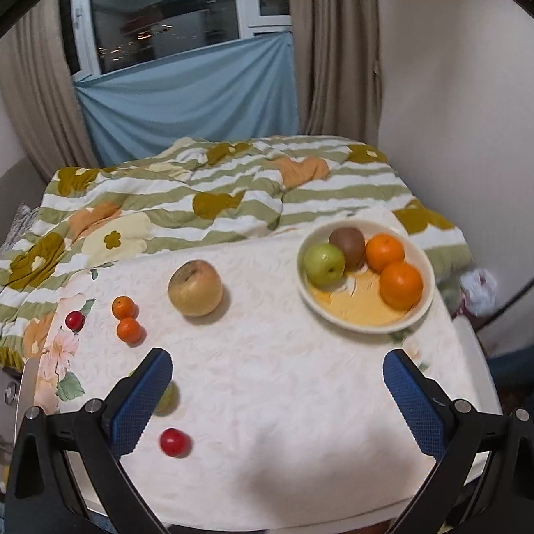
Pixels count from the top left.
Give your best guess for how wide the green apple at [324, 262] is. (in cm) roughly 5.4 cm
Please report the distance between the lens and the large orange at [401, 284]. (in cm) Estimated at 28.2 cm.
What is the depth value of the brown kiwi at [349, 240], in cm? 33.9 cm from the camera.
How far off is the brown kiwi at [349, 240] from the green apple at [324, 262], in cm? About 6.2 cm apart.
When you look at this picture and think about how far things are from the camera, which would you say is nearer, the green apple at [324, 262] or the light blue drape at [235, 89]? The green apple.
